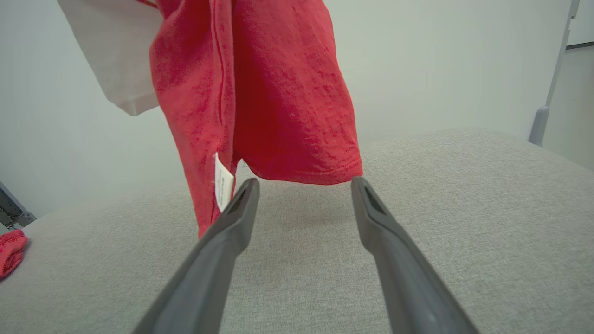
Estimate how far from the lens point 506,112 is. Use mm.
Roughly 720mm
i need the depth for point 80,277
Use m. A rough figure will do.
Roughly 0.28m
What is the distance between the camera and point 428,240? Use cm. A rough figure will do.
Roughly 23cm
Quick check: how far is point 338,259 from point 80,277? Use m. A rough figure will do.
Roughly 0.33m
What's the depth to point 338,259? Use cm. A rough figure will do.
Roughly 23cm
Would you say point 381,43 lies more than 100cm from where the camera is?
No
